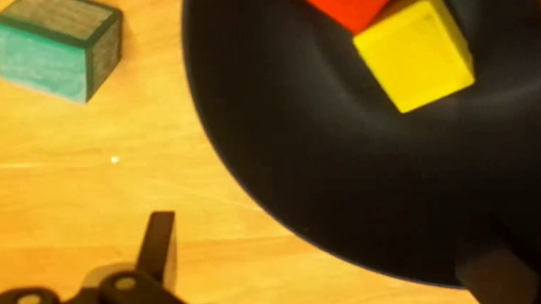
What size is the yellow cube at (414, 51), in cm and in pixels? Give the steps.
Physical size ≈ 3.7 cm
Edge pixels: (388, 5), (441, 97)
Size in the image = √((441 - 388)² + (97 - 5)²) = 106 px
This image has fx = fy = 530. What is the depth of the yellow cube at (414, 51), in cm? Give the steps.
Distance = focal length · physical size / size in the image = 530 · 3.7 / 106 = 18.5 cm
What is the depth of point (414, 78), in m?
0.184
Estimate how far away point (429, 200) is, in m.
0.195
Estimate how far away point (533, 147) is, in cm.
19.0
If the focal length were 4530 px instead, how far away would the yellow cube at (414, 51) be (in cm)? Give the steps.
Distance = focal length · physical size / size in the image = 4530 · 3.7 / 106 = 158.1 cm
